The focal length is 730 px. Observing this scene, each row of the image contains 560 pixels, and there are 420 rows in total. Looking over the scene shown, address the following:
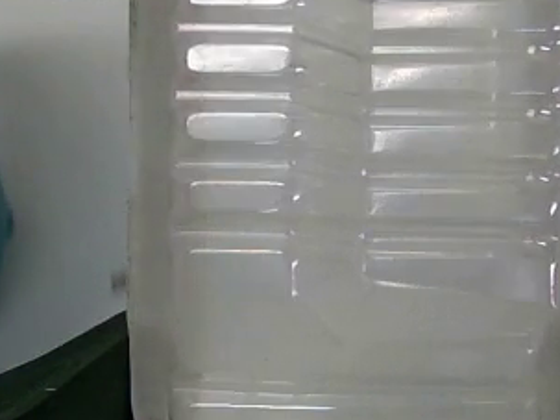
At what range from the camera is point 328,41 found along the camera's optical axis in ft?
0.424

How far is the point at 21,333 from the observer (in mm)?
432

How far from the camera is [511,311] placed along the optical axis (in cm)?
12.2

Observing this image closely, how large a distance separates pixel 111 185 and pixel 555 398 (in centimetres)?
38.7

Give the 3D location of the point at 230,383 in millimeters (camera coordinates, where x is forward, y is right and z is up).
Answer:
(124, -8, -29)

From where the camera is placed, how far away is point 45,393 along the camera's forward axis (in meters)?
0.103

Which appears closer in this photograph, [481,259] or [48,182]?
[481,259]

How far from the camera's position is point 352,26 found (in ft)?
0.425

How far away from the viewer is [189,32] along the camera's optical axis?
0.130 meters

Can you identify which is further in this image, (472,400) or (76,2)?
(76,2)

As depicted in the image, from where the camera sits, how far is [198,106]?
0.128 metres

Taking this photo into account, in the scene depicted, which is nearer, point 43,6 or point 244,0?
point 244,0

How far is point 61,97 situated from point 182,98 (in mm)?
399

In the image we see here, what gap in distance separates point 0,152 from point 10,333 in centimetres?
12.0

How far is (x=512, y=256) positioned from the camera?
0.123 metres

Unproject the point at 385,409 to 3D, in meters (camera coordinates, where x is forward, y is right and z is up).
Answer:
(0.121, 0.018, -0.034)

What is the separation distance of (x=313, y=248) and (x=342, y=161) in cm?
1.6
